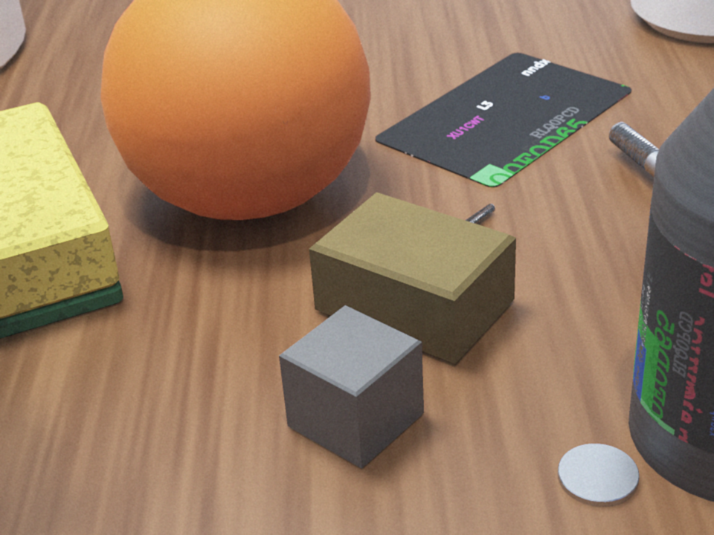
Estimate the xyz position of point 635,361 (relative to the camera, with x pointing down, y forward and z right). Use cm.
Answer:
(2.3, 28.5, 6.7)

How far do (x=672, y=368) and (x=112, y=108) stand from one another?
182 mm

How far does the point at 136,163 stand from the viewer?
35.6 centimetres

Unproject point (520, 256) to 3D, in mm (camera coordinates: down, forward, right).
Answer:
(-3, 359, 49)

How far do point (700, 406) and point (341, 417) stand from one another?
8.3 centimetres

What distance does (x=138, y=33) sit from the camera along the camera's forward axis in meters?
0.344

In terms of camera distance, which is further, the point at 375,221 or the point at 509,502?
the point at 375,221

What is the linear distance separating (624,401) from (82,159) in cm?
21.5

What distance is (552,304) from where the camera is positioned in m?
0.339

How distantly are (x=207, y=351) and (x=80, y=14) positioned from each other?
9.86 inches

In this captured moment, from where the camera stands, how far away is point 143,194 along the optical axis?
400 millimetres

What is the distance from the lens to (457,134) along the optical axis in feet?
1.375

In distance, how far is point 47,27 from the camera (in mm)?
516

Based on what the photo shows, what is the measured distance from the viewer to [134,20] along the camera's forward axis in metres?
0.348

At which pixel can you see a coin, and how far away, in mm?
[598, 475], 282 mm

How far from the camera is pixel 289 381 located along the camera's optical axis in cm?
29.2

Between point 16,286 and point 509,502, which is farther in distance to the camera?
point 16,286

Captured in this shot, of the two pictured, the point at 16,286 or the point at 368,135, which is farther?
the point at 368,135
